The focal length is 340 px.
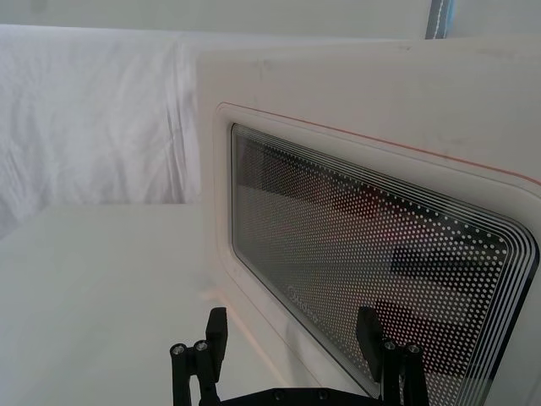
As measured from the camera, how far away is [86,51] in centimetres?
57.8

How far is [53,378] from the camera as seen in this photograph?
0.28 metres

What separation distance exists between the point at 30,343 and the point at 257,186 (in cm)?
25.9

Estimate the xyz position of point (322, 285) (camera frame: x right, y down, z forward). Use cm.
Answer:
(3.3, 5.4, 22.0)

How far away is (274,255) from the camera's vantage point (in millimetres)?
265

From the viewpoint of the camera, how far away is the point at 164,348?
1.010 feet

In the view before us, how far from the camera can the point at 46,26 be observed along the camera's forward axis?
56.2 cm

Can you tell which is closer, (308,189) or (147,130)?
(308,189)

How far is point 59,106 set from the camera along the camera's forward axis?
1.975ft

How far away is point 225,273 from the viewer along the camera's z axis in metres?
0.35

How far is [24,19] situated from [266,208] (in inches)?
31.67

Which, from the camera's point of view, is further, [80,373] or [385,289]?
[80,373]

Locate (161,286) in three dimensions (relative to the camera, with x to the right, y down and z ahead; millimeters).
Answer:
(-129, 96, 390)

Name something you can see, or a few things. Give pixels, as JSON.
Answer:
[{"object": "dotted glass window", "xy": [380, 254]}]

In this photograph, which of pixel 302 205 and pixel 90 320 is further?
pixel 90 320

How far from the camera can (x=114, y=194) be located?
26.26 inches

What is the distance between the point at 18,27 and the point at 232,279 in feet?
1.89

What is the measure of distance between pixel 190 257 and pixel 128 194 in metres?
0.30
